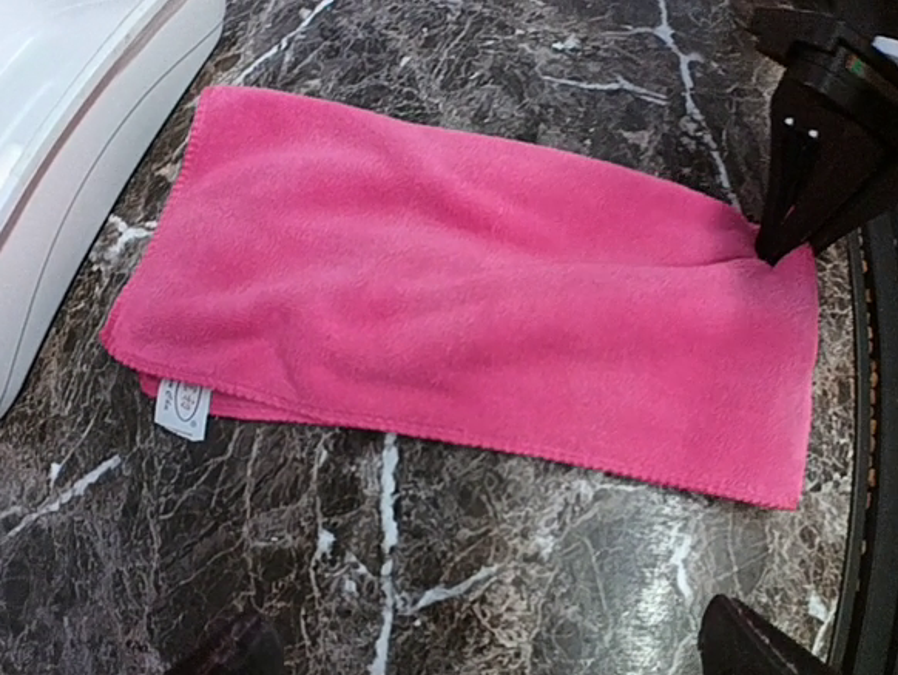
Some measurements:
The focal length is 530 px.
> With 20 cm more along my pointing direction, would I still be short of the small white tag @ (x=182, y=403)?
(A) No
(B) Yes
A
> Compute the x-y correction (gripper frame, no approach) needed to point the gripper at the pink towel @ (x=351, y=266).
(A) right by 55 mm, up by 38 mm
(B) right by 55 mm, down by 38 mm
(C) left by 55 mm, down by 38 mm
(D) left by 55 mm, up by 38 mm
D
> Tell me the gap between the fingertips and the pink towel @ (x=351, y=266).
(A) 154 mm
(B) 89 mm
A
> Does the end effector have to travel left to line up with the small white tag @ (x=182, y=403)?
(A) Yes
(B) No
A
